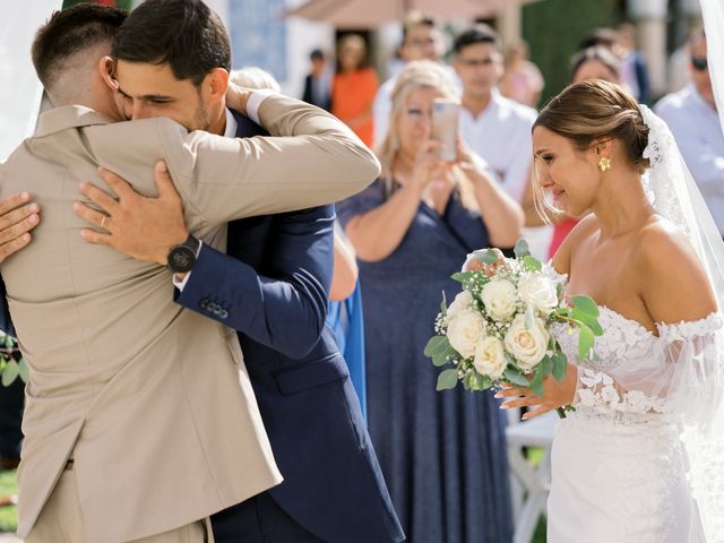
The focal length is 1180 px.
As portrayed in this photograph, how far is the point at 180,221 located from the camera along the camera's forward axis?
244 cm

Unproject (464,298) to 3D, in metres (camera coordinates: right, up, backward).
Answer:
(0.26, -0.07, -2.95)

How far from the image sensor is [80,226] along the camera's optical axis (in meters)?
2.45

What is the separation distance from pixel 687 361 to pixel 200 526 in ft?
4.22

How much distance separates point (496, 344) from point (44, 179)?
110cm

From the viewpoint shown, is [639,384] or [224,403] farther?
[639,384]

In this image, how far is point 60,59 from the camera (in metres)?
2.66

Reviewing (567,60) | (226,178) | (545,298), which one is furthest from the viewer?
(567,60)

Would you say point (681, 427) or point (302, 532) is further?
point (681, 427)

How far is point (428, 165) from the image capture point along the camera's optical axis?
15.7 ft

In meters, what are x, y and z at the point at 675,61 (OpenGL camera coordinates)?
(4.27, 2.85, -16.05)

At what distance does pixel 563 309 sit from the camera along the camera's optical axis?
2.89m

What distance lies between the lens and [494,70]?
7031 mm

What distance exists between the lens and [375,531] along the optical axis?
2736mm

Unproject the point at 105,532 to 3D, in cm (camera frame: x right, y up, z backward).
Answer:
(-52, -53, -241)

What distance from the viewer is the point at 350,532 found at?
2.71 m

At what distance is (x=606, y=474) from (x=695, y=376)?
0.39m

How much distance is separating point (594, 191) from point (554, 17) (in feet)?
67.2

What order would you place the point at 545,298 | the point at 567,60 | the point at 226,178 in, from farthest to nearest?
1. the point at 567,60
2. the point at 545,298
3. the point at 226,178

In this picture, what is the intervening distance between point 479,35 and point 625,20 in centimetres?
1917

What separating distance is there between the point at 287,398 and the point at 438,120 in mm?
2349

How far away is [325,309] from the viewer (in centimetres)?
262
